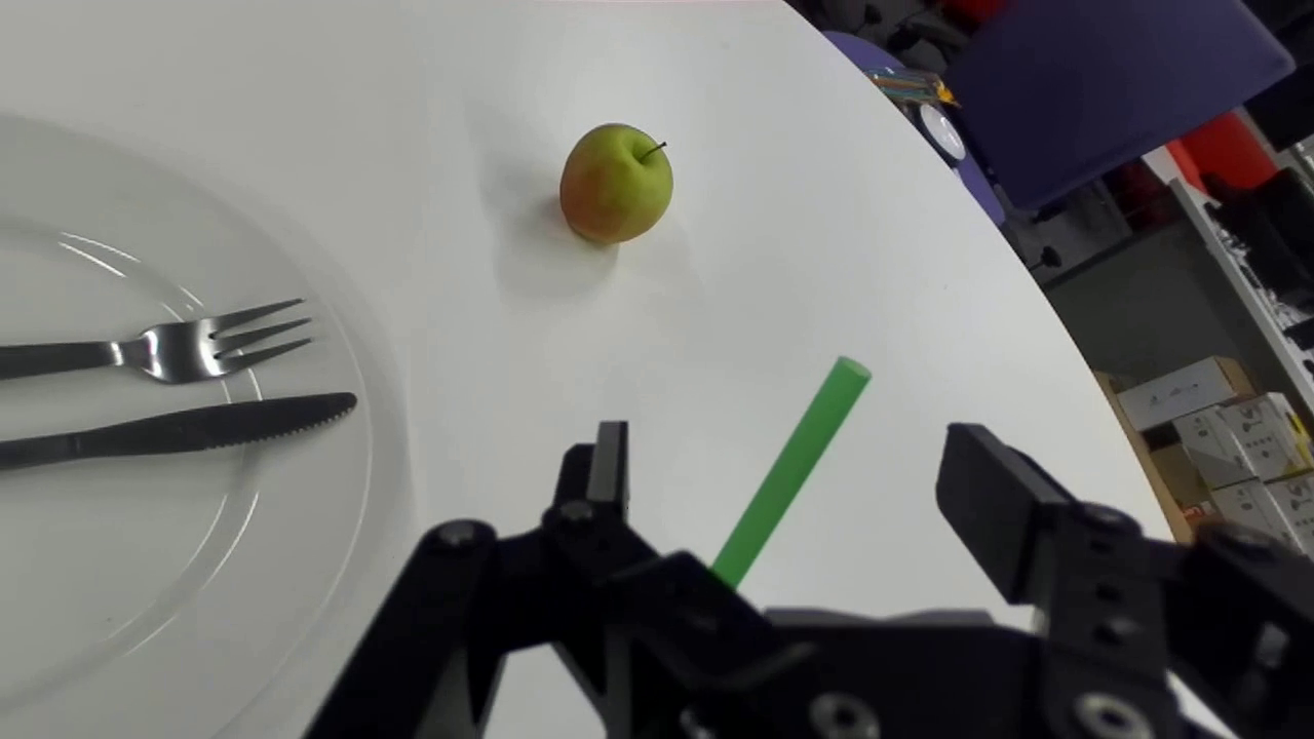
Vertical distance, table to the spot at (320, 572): 0.023 meters
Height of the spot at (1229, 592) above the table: 0.262 meters
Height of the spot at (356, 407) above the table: 0.025 meters
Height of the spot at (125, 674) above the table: 0.015 meters
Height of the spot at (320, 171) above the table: 0.000 meters
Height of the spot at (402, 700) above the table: 0.217 meters
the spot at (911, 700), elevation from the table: 0.250 meters
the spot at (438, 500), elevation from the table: 0.000 meters
